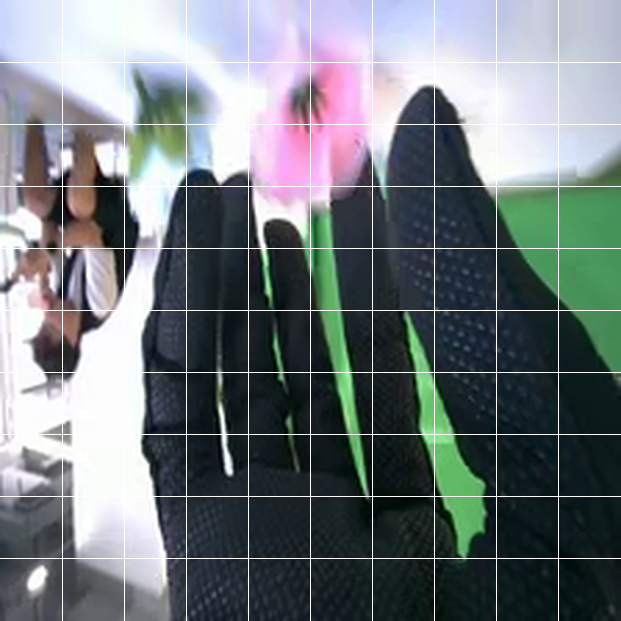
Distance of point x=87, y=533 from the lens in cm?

Roughly 315 centimetres from the viewpoint.

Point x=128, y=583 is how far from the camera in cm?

The depth is 303 centimetres.

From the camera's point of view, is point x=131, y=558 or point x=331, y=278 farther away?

Probably point x=131, y=558.

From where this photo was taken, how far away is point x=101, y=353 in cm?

Roughly 303 centimetres from the viewpoint.

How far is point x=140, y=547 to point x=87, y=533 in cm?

About 65 centimetres, straight-line.

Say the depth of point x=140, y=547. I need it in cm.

299 centimetres.

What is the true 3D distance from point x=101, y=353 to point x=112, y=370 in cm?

Roughly 16 centimetres in a straight line.

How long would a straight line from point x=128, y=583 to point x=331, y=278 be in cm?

I get 300 centimetres.

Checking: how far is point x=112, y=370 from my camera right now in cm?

Its depth is about 300 centimetres.

